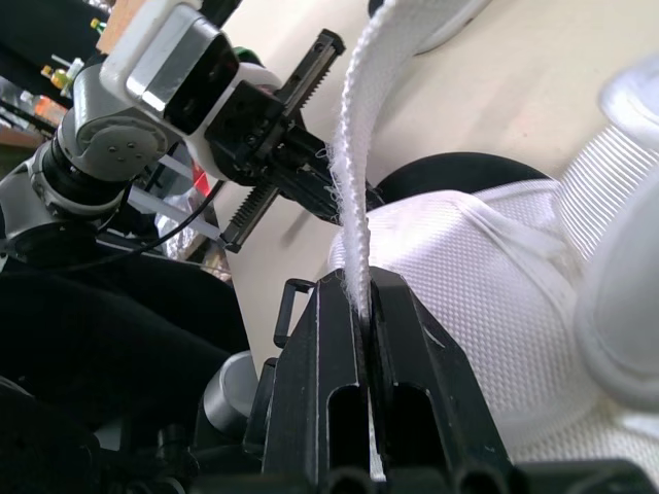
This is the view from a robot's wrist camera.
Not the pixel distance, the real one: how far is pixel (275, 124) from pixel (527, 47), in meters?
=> 0.14 meters
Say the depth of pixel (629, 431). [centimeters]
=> 10 centimeters
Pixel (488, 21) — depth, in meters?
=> 0.23 meters
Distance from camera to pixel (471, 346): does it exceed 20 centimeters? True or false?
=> False
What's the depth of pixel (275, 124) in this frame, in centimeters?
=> 19 centimeters
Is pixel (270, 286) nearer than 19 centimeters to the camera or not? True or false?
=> False
